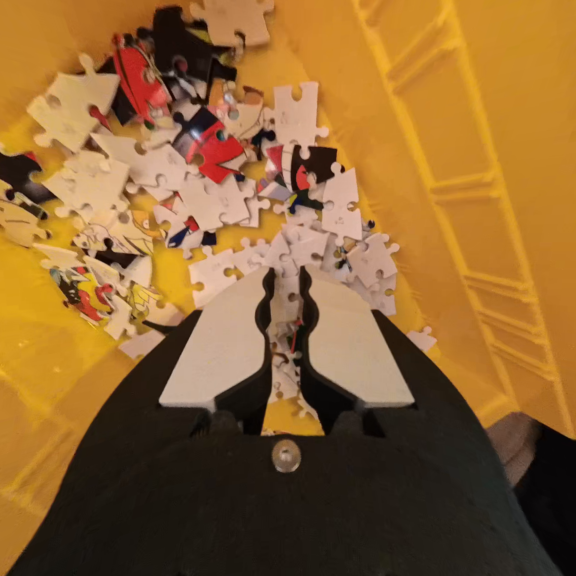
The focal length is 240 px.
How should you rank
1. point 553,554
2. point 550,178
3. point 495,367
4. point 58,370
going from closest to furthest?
point 550,178 < point 58,370 < point 495,367 < point 553,554

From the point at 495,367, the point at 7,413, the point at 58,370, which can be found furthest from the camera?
the point at 495,367

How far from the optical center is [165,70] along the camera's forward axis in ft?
0.35

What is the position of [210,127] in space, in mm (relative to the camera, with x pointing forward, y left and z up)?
(117, 37, 77)

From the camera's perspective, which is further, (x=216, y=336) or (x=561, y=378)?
(x=561, y=378)

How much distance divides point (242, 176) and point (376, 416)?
121 millimetres

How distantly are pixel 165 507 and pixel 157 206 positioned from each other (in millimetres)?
130

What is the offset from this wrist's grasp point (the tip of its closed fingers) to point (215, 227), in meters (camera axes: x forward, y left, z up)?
(-0.010, 0.040, 0.023)

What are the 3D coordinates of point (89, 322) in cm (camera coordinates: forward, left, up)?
(14.2, 11.7, -2.0)

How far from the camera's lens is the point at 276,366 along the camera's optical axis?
166 millimetres

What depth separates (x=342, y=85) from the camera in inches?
4.33

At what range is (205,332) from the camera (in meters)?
0.08

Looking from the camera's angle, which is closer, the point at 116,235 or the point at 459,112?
the point at 459,112

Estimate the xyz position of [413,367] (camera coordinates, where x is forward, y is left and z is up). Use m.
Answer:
(0.071, -0.037, -0.024)

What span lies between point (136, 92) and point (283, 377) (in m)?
0.18

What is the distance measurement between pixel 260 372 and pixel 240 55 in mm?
146

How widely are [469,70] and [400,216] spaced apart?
6.6 centimetres

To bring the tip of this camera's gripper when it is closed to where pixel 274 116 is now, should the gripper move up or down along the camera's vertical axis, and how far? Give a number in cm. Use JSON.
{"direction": "up", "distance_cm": 7.8}

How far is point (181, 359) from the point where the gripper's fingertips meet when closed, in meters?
0.08

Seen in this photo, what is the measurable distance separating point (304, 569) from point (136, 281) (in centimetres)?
14.2

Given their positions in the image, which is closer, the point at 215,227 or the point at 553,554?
the point at 215,227

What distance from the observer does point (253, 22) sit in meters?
0.11

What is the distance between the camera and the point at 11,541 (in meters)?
0.08

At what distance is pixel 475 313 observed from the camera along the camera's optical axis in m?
0.13

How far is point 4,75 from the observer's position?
96 millimetres

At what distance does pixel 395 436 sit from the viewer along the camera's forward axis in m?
0.06

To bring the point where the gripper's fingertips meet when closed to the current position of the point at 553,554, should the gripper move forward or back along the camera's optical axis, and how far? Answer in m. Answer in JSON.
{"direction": "forward", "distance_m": 0.153}
